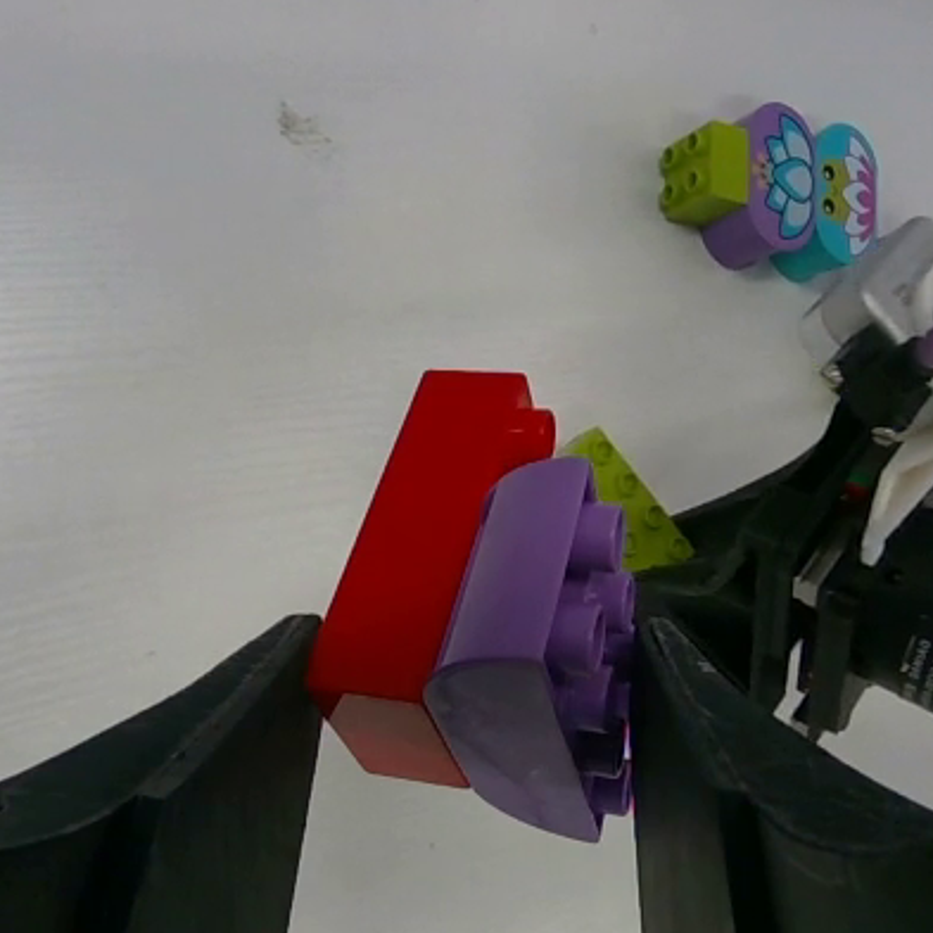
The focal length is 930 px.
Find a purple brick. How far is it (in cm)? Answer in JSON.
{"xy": [554, 639], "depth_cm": 11.2}
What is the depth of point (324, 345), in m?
0.33
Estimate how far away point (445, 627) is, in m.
0.13
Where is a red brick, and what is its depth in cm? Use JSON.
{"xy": [419, 563], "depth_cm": 13.6}
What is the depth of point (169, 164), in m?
0.31
